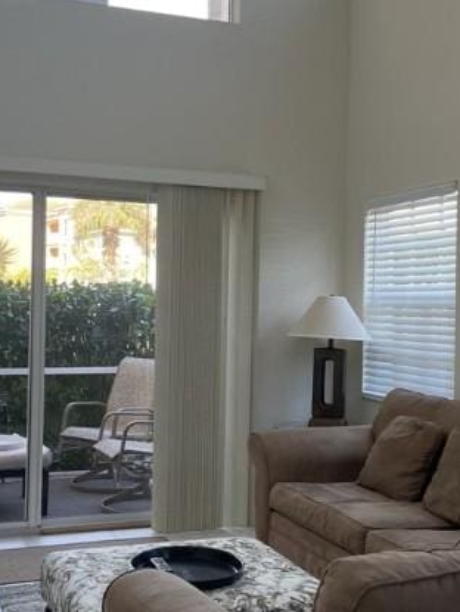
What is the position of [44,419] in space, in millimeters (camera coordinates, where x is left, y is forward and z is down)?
(1124, 4819, 689)

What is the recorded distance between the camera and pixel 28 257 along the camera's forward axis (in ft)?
15.7

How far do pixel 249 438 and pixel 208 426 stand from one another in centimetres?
71

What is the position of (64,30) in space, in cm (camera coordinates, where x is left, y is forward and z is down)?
(100, 478, -166)

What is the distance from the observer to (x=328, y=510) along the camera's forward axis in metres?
3.70

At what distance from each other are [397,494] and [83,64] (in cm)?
305

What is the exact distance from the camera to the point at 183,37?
201 inches

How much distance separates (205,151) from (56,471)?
87.3 inches

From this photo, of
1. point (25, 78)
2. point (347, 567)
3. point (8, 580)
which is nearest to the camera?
point (347, 567)

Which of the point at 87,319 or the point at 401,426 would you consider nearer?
the point at 401,426

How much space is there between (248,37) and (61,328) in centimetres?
226

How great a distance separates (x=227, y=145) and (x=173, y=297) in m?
1.07

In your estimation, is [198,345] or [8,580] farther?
[198,345]

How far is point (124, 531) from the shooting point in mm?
4929

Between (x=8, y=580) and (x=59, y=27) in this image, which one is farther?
(x=59, y=27)

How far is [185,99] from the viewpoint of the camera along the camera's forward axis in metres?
5.10

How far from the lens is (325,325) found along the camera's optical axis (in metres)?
4.87

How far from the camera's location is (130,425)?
503cm

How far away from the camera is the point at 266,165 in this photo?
17.4 feet

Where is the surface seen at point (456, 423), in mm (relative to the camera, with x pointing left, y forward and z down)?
(-1094, 3968, 572)

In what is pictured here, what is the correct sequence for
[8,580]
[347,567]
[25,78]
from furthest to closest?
[25,78], [8,580], [347,567]

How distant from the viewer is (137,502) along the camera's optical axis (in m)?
5.10

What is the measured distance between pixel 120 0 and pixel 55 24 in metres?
0.49
